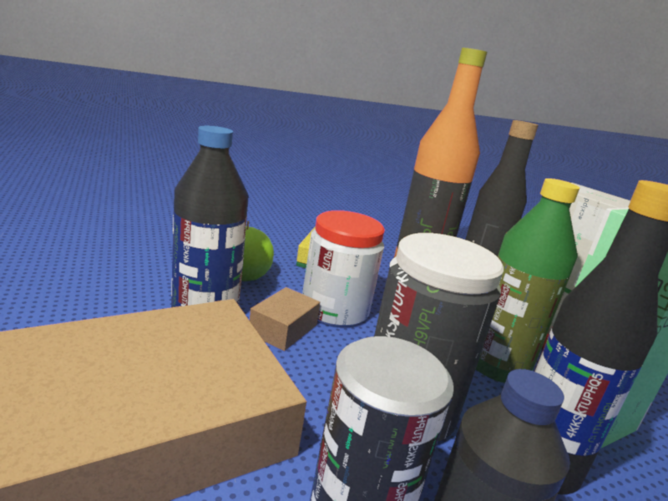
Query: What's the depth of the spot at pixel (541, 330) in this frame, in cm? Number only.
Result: 45.1
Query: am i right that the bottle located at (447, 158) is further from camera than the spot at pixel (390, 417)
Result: Yes.
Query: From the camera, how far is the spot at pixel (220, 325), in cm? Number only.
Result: 39.5
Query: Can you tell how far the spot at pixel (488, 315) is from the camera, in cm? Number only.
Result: 33.8
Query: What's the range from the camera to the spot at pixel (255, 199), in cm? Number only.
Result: 87.2
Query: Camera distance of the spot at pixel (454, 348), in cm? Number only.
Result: 33.7
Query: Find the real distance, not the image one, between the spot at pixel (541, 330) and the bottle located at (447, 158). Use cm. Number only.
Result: 23.1
